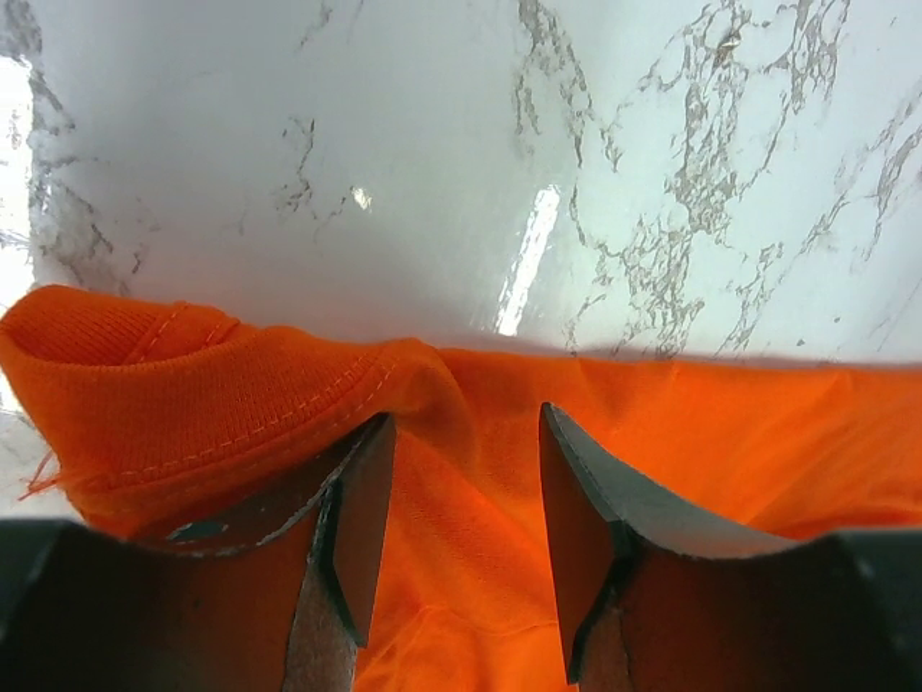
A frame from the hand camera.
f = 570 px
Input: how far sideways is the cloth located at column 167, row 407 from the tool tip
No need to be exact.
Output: 5 centimeters to the left
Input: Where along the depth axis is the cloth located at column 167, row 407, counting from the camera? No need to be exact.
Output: approx. 10 centimeters
